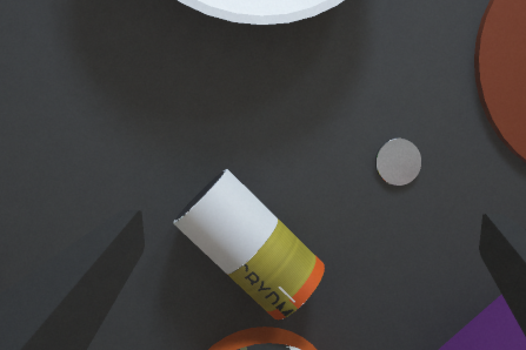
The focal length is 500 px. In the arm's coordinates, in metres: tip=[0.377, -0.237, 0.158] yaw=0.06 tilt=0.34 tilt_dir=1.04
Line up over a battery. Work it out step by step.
Battery: pixel (251, 246)
Going straight down, the gripper lands at: (276, 192)
Offset right in the image ≈ -0.012 m
Offset up in the image ≈ -0.014 m
Image right, in the arm's axes = (cos(yaw), sin(yaw)) = (cos(0.06), sin(0.06)) = (0.998, 0.060)
Image up, in the arm's axes = (-sin(yaw), cos(yaw)) = (-0.060, 0.998)
Move = offset right * image right + offset up * image up = -0.012 * (0.998, 0.060) + (-0.014) * (-0.060, 0.998) = (-0.011, -0.015) m
New position = tip + move = (0.377, -0.237) + (-0.011, -0.015) = (0.366, -0.252) m
Length of the move = sqrt((-0.011)^2 + (-0.015)^2) = 0.019 m
Lined up before the move (within 0.02 m)? 0.019 < 0.02, so yes
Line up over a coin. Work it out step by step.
Coin: pixel (398, 161)
Going straight down, the gripper lands at: (276, 192)
Offset right in the image ≈ 0.048 m
Offset up in the image ≈ 0.012 m
Image right, in the arm's axes = (cos(yaw), sin(yaw)) = (cos(0.06), sin(0.06)) = (0.998, 0.060)
Image up, in the arm's axes = (-sin(yaw), cos(yaw)) = (-0.060, 0.998)
Move = offset right * image right + offset up * image up = 0.048 * (0.998, 0.060) + 0.012 * (-0.060, 0.998) = (0.047, 0.015) m
New position = tip + move = (0.377, -0.237) + (0.047, 0.015) = (0.424, -0.222) m
Length of the move = sqrt(0.047^2 + 0.015^2) = 0.049 m
Lined up before the move (within 0.02 m)? 0.049 >= 0.02, so no
